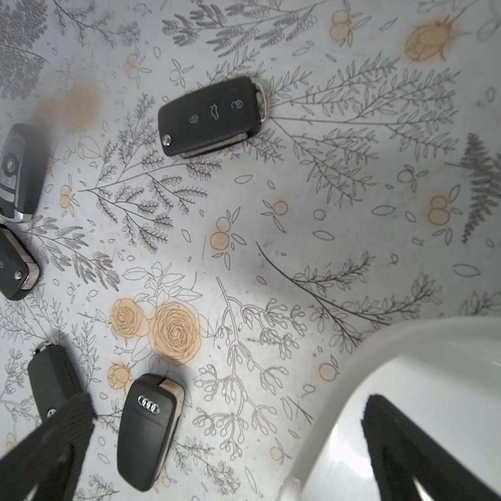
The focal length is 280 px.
Reading the image line by line, starting at the top like a page of text, which of the flip key at (212, 115) or the Audi key at (150, 429) comes earlier?
A. the Audi key
B. the flip key
Answer: B
Which way does the Audi key at (150, 429) travel if it's shoved inward, toward the photo's middle, right or left?
A. right
B. left
Answer: A
